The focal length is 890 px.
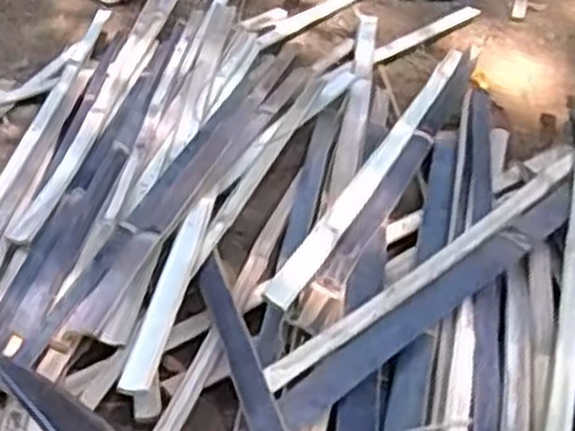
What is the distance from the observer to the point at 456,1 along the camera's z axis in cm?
180.6

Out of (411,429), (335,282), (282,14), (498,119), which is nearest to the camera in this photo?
(411,429)

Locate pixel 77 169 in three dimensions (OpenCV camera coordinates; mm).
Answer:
(-290, -62, 1200)

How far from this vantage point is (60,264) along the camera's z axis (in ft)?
3.34

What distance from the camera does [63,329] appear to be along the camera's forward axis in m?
0.94

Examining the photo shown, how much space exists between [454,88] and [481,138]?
22.1 centimetres

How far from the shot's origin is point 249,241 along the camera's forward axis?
1.18 meters

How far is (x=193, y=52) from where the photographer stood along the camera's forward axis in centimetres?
152.3

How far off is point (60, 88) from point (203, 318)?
1.911 feet

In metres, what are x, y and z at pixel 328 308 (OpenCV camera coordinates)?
(0.042, 0.101, 1.021)

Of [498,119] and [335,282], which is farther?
[498,119]

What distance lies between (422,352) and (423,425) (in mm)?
96

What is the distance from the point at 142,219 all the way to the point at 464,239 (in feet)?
1.29

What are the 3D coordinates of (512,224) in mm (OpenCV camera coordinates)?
(270, 7, 1164)

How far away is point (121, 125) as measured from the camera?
1309 millimetres

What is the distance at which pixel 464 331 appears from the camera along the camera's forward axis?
103.6 centimetres

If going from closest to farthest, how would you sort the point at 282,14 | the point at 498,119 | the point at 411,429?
the point at 411,429
the point at 498,119
the point at 282,14

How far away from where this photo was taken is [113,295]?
3.241 ft

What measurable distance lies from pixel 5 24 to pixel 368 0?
737 millimetres

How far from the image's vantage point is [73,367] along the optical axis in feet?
3.28

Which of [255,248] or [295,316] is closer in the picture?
[295,316]

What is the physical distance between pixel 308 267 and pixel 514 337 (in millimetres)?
233

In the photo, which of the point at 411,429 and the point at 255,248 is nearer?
the point at 411,429
